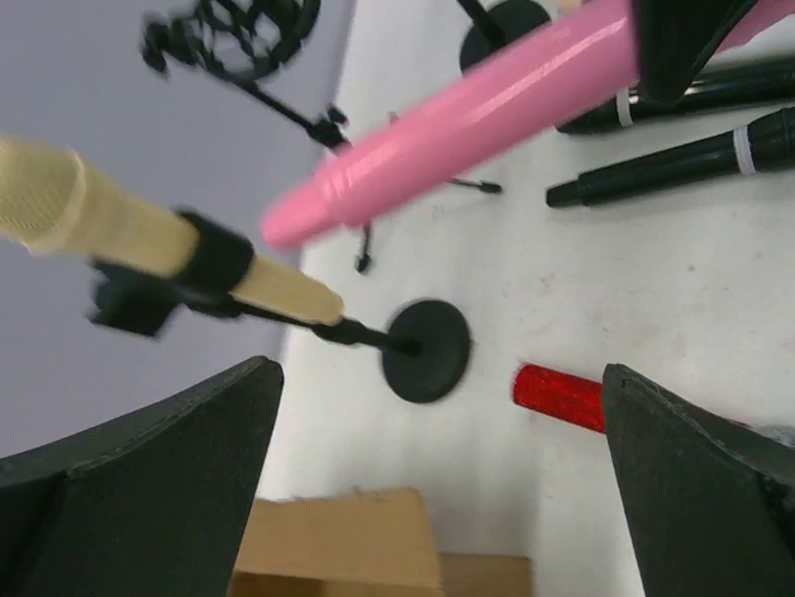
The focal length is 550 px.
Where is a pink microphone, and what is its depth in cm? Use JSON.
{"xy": [562, 69], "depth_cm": 18.9}
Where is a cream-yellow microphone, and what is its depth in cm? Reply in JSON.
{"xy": [37, 195], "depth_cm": 23.4}
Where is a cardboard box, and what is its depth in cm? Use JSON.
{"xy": [339, 552], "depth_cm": 40.4}
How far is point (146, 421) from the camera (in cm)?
9.7
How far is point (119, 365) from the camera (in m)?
0.545
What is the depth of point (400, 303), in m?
0.611
